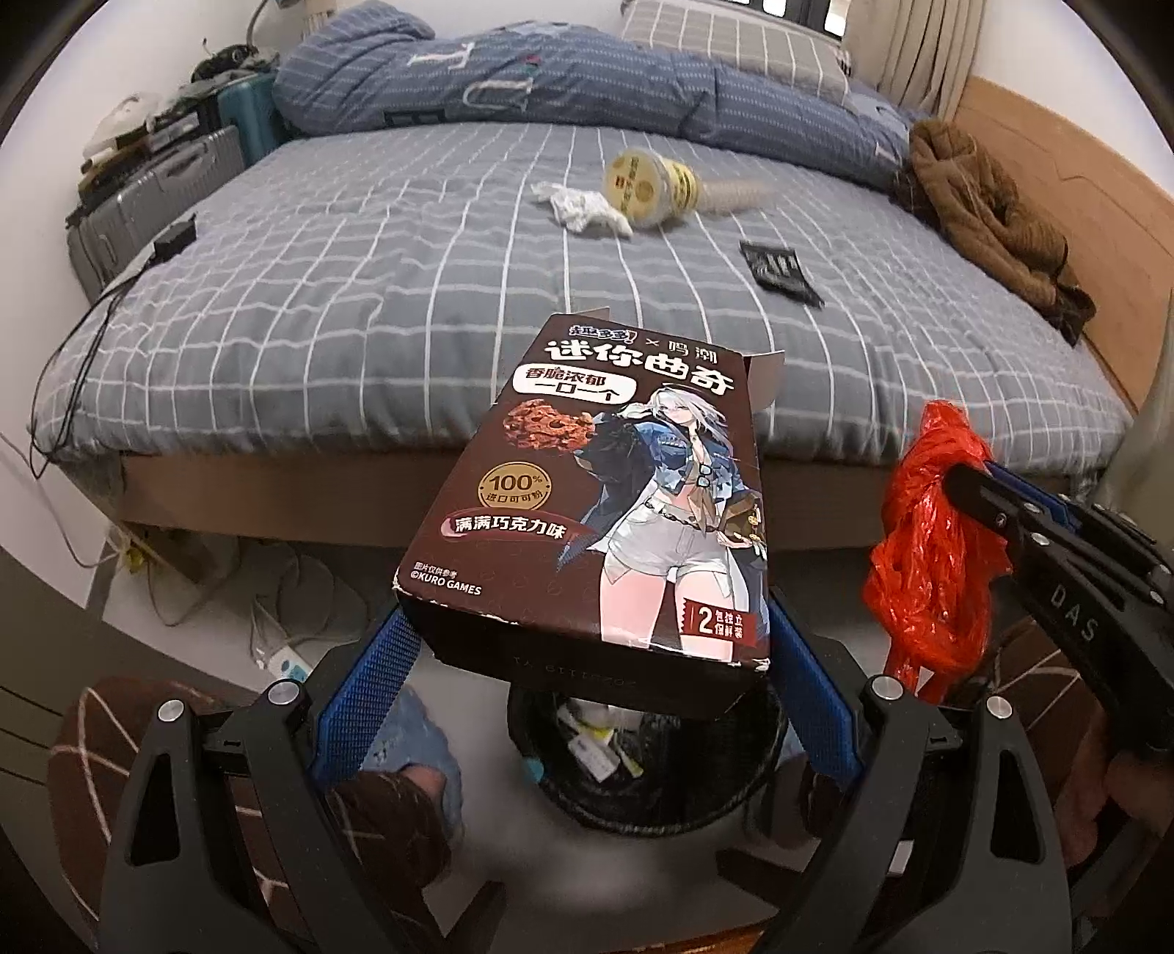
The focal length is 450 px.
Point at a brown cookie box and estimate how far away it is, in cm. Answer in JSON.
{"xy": [503, 584], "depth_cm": 9.9}
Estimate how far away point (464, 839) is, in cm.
49.0
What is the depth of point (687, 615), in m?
0.095
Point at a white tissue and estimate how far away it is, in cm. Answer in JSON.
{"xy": [577, 210], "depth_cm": 37.3}
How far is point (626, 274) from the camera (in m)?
0.323
